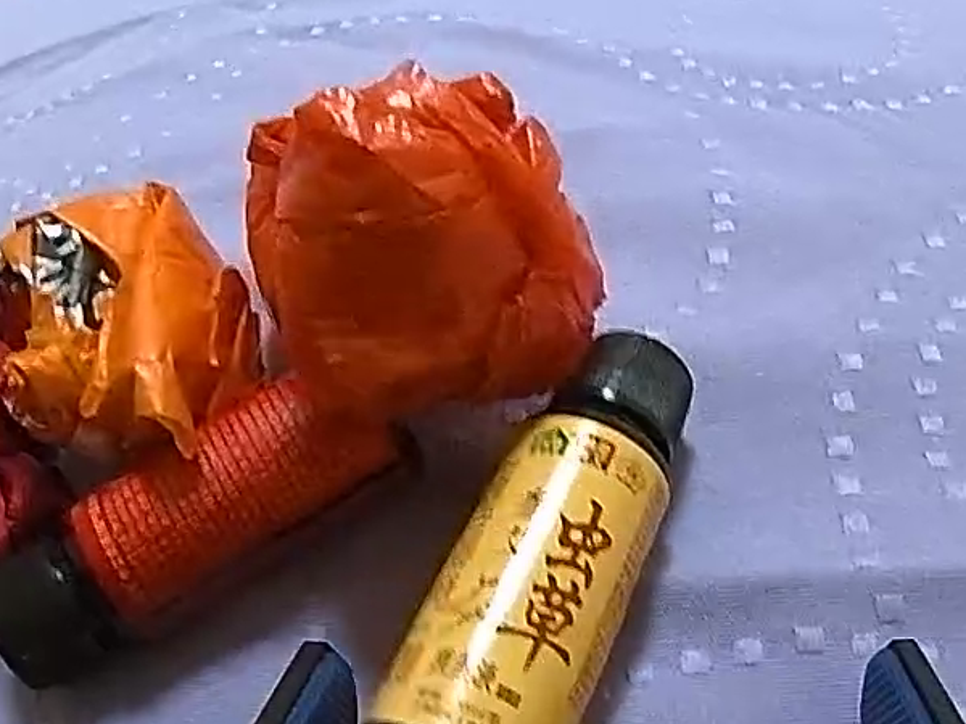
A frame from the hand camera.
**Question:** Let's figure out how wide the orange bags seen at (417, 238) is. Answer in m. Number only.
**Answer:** 0.041

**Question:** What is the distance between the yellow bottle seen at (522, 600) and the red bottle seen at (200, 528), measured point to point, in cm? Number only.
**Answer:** 5.1

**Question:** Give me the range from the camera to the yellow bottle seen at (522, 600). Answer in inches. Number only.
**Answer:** 4.4

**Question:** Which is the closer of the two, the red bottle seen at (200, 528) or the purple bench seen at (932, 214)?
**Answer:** red bottle

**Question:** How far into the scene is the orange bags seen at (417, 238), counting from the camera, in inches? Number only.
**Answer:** 4.6

